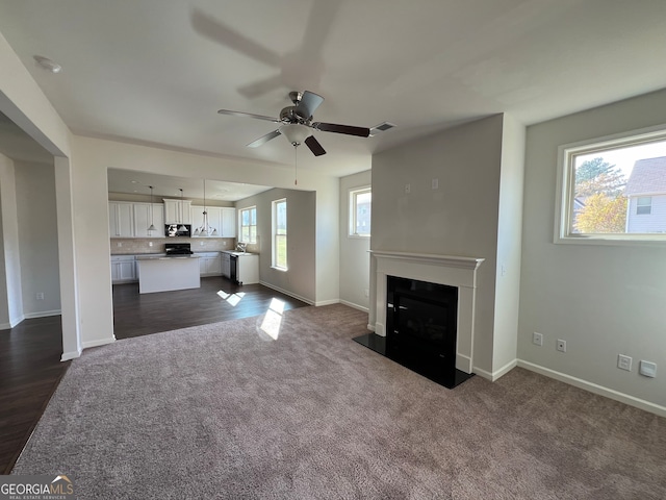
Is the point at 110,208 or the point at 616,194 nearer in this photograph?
the point at 616,194

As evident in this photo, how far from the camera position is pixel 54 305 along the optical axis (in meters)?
4.80

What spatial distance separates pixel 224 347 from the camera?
3473 mm

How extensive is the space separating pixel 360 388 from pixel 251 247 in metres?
6.69

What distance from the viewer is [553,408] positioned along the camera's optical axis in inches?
90.7

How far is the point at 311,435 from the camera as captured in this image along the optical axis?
197cm

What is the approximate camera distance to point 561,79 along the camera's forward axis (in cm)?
204

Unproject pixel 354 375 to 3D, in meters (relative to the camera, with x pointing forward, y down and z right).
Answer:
(2.81, 1.30, 0.22)

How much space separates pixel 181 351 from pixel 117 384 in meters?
0.78

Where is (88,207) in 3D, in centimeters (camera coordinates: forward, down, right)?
(339, -53, -304)

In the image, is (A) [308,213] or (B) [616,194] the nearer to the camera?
(B) [616,194]

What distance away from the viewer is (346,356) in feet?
10.6

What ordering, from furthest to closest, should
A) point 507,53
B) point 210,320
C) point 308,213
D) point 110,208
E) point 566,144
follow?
point 110,208 → point 308,213 → point 210,320 → point 566,144 → point 507,53

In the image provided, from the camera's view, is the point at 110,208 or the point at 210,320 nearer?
the point at 210,320

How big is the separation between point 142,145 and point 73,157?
0.74 metres

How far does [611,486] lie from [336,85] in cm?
320

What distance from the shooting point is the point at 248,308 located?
5.26 metres

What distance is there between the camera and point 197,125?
9.71 feet

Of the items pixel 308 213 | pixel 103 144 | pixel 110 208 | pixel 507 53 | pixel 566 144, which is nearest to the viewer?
pixel 507 53

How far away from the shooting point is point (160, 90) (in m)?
2.23

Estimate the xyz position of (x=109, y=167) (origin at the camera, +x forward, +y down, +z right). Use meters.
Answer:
(3.51, -1.07, -2.88)

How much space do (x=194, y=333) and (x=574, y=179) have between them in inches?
195

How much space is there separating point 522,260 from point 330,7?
2.96 metres
